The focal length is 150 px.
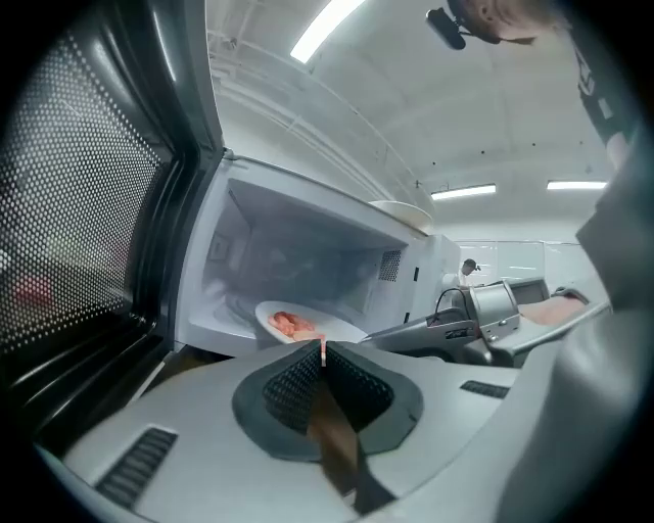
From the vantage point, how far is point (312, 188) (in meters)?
0.18

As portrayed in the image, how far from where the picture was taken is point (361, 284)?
333 mm

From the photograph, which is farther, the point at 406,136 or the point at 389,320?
the point at 406,136

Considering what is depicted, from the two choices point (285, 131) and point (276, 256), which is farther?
point (285, 131)

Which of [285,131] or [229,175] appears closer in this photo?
[229,175]

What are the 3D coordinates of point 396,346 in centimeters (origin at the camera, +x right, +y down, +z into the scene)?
(5.8, 7.1, 11.2)

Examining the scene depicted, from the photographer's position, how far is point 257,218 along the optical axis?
0.986 feet

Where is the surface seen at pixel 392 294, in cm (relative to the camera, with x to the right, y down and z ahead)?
(11.1, 5.6, 24.5)

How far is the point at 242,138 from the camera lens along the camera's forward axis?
5.460ft

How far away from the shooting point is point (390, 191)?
122.22 inches

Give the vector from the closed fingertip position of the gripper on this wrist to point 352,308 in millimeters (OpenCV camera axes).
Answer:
(49, 56, 231)

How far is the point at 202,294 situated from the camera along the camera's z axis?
6.85 inches

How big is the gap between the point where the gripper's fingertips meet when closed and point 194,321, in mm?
162

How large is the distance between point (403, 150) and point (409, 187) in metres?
0.89

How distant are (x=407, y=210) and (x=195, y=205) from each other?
26.7cm

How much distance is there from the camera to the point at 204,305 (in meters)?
0.17

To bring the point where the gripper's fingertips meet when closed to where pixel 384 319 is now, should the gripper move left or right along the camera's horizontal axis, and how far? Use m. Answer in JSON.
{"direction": "right", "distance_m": 0.090}

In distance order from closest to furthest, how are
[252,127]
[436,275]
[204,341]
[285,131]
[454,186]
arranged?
[204,341] → [436,275] → [252,127] → [285,131] → [454,186]

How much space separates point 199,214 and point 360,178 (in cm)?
285.8

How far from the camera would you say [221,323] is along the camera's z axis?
16.2 centimetres

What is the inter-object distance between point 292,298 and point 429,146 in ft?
11.82

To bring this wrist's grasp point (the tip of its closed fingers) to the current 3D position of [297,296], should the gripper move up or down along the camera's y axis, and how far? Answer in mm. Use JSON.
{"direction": "down", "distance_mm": 50}

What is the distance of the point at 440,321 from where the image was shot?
0.10 meters

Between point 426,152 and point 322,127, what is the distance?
2092mm

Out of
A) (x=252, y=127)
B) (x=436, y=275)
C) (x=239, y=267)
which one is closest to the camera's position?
(x=436, y=275)

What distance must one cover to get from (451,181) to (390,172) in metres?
1.55

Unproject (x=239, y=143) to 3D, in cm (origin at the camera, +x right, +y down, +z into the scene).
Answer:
(-120.5, -163.1, 165.4)
